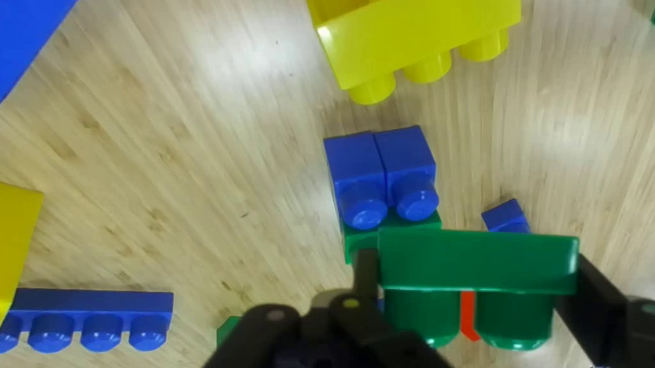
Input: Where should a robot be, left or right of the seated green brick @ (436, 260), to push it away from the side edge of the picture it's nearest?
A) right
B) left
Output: A
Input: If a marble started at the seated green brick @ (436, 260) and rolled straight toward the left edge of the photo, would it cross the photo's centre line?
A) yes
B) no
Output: A
